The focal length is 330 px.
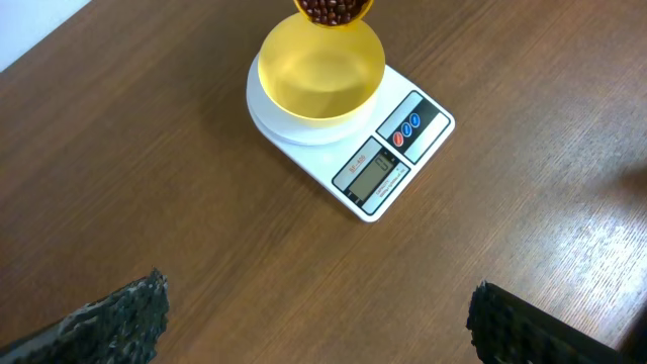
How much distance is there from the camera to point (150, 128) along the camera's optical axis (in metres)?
0.392

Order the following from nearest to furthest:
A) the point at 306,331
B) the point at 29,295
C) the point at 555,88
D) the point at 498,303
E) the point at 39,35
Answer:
the point at 498,303 < the point at 306,331 < the point at 29,295 < the point at 555,88 < the point at 39,35

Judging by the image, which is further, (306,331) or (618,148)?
(618,148)

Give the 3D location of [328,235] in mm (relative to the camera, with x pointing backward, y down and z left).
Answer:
(-349, 56, -4)

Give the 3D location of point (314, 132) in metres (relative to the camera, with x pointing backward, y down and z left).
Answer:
(-0.334, -0.050, 0.009)

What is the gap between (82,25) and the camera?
17.20 inches

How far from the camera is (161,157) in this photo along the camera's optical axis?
38.1 cm

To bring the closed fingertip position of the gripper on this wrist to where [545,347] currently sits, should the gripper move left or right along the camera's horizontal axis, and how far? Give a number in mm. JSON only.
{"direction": "right", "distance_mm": 47}

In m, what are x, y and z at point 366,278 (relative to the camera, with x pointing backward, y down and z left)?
(-0.336, 0.098, -0.043)

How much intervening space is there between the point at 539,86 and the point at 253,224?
1.208 ft

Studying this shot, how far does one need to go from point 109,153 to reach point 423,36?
0.406m

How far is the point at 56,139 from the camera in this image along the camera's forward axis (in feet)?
1.292

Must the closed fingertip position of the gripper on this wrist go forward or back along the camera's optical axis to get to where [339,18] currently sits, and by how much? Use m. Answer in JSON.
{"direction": "forward", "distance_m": 0.153}

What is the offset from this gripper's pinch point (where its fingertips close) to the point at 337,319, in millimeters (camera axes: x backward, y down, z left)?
(-232, 102, -14)

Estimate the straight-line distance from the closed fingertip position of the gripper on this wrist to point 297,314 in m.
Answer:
0.256

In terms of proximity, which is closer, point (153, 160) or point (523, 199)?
point (523, 199)

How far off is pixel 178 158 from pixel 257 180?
98 mm

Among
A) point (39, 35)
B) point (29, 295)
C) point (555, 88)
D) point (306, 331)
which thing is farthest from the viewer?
point (39, 35)

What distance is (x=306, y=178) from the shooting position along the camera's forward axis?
36.6 cm

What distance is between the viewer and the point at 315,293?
334mm

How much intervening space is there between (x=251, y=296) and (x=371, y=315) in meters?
0.123

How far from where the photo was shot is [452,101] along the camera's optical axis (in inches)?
15.09

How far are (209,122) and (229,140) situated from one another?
3.5 centimetres

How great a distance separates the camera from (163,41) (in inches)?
16.72

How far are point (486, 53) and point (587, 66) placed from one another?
0.118 meters

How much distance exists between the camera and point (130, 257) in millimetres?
352
